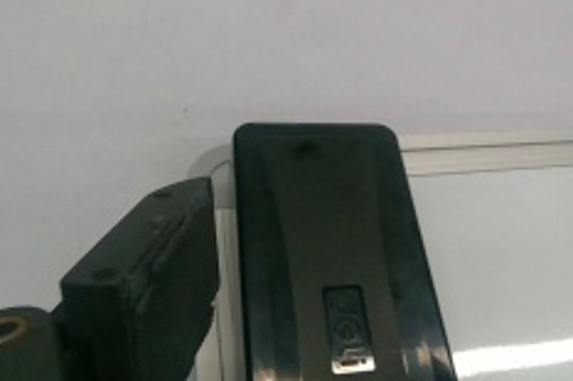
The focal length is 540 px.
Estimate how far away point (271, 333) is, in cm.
12.3
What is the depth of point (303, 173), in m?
0.148
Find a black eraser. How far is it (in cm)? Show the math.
Location: (340, 315)
Edges: (239, 317), (438, 308)
Span in pixels = sqrt((438 - 239)**2 + (317 - 308)**2) = 199 px
True span ~ 4.9 cm
Depth = focal length * true span / span in pixels = 540 * 4.9 / 199 = 13.3 cm
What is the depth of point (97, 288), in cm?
6.5
